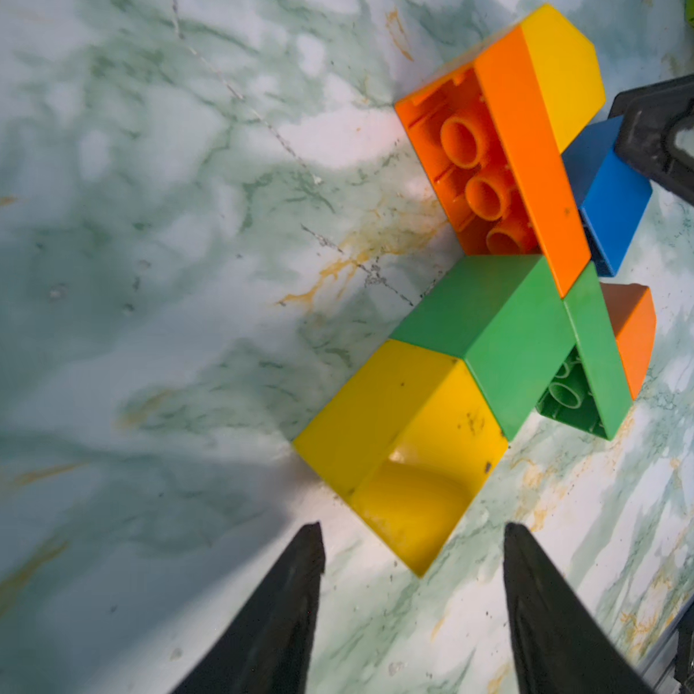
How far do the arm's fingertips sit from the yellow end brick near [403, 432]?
about 3 centimeters
